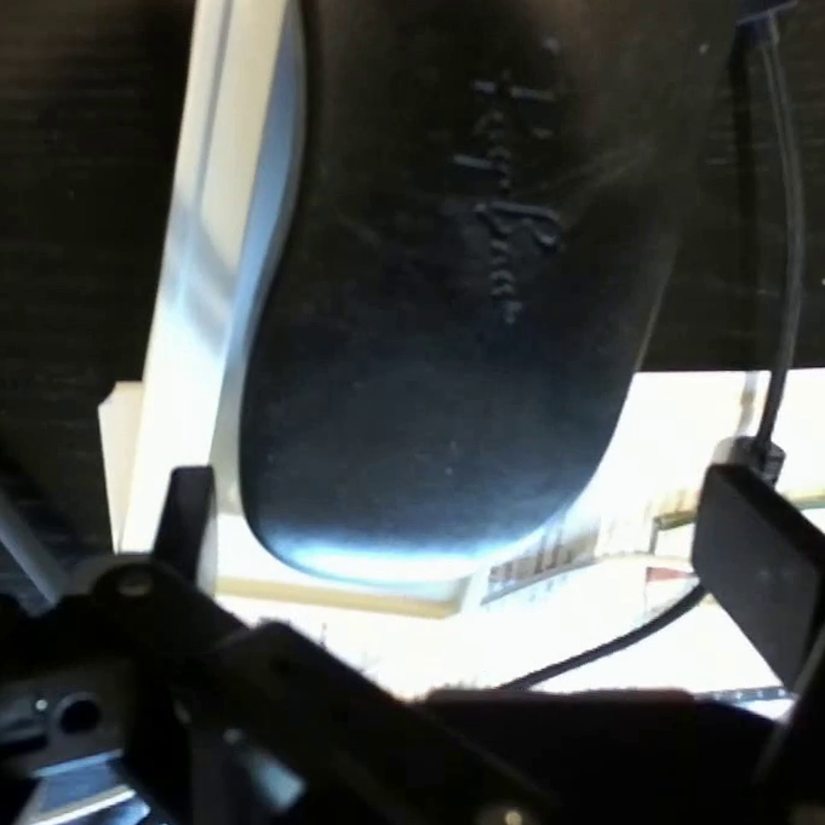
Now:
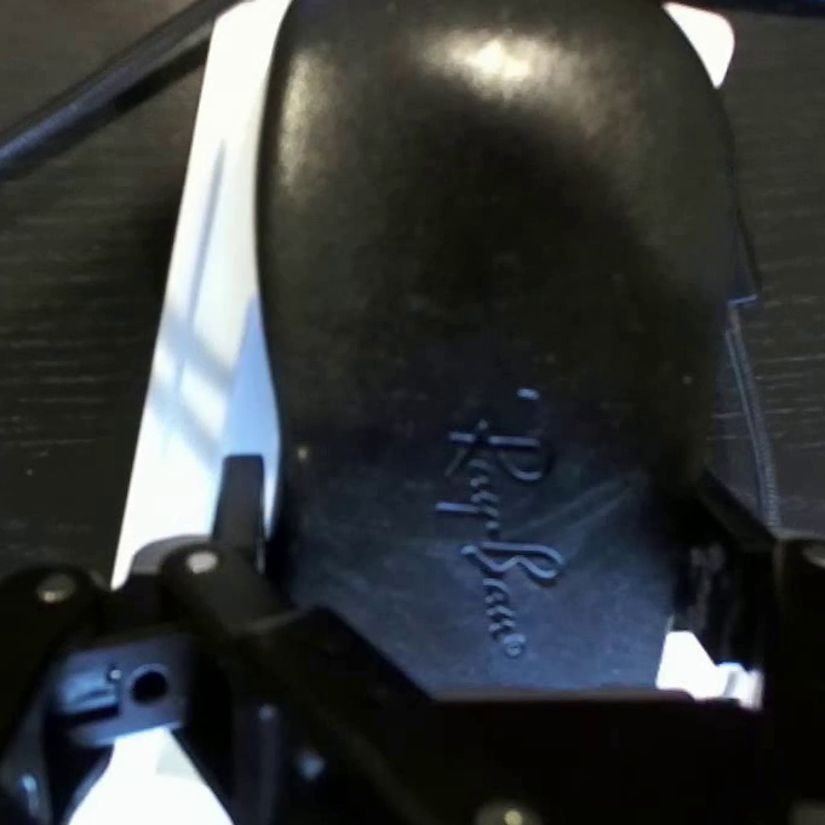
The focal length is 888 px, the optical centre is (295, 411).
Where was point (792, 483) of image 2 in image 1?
[819, 220]
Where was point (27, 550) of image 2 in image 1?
[69, 278]
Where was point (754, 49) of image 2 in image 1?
out of view
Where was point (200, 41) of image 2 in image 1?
out of view
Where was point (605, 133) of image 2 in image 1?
out of view
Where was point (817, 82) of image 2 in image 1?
out of view
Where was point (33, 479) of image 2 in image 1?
[74, 202]
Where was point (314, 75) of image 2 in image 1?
out of view
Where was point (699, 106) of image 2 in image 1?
out of view
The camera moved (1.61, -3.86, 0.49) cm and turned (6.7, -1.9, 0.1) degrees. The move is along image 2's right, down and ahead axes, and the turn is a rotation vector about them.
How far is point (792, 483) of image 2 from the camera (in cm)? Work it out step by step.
Match in image 1: (819, 220)
Lens distortion: small
With the camera's turn undone = (819, 220) rotated by (-6.7, 1.9, -0.1) degrees = (849, 323)
Shift in y = 323 - 483 = -160 px
Pixels from centre = 323 - 411 = -88 px
Depth = (focal length · move down - pixels from centre · move ahead) / shift = (888 · (-3.86) - (-88) · 0.49) / (-160) = (-3427.68 - (-43.12)) / (-160) = -3384.56 / (-160) = 21.2 cm
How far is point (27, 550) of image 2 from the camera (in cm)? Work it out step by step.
Match in image 1: (69, 278)
Lens distortion: small
With the camera's turn undone = (69, 278) rotated by (-6.7, 1.9, -0.1) degrees = (102, 384)
Shift in y = 384 - 550 = -166 px
Pixels from centre = 384 - 411 = -27 px
Depth = (focal length · move down - pixels from centre · move ahead) / shift = (888 · (-3.86) - (-27) · 0.49) / (-166) = (-3427.68 - (-13.23)) / (-166) = -3414.45 / (-166) = 20.6 cm
